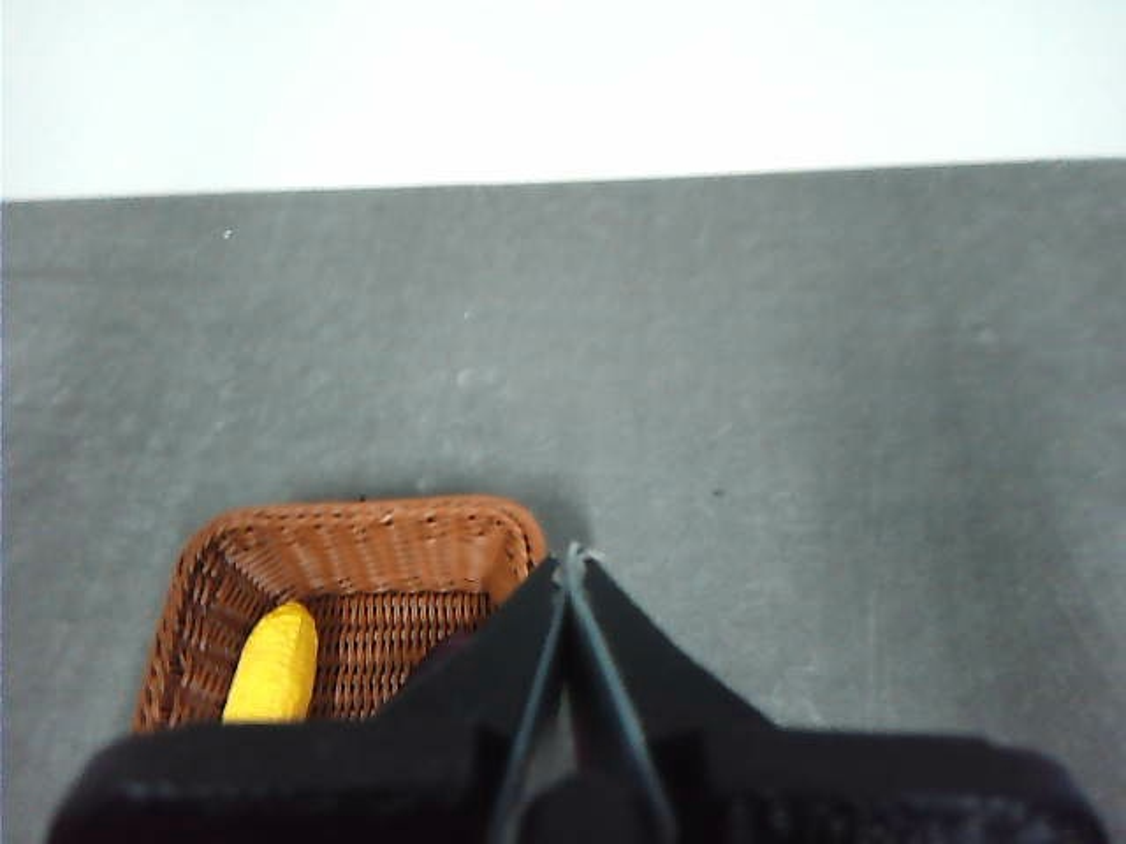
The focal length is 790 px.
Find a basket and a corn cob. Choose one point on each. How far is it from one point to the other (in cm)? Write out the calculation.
Basket: at (352, 537), depth ≈ 43.0 cm
Corn cob: at (275, 662), depth ≈ 39.7 cm
Offset across the image ≈ 6.4 cm
Depth offset = 43.0 - 39.7 = 3.3 cm
Total distance = √(offset across the image² + depth offset²) = √(6.4² + 3.3²) = 7.2 cm
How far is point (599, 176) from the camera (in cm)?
62.4
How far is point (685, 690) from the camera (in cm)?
8.6
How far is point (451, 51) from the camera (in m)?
0.54
